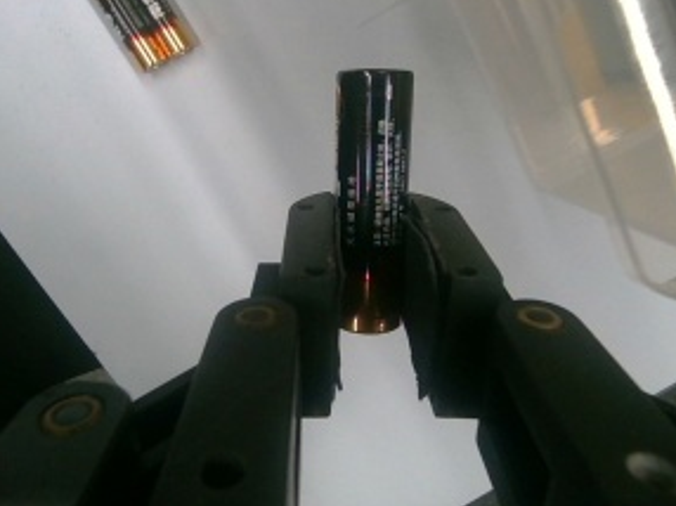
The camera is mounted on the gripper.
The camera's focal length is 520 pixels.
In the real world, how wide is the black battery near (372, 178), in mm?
~13 millimetres
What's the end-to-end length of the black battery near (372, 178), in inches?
~2.1 inches
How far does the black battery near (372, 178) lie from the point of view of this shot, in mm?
~99 millimetres
